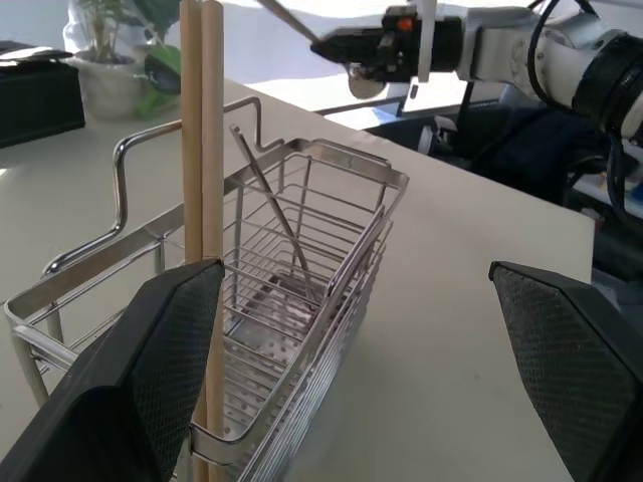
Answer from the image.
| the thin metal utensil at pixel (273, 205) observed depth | 22.4 cm |
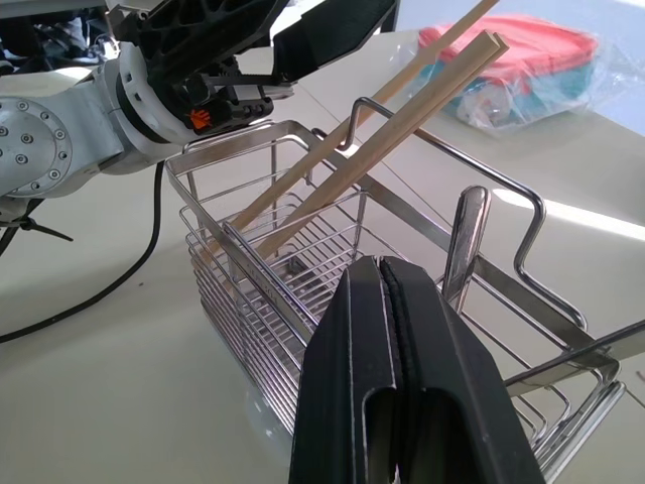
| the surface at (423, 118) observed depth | 17.7 cm |
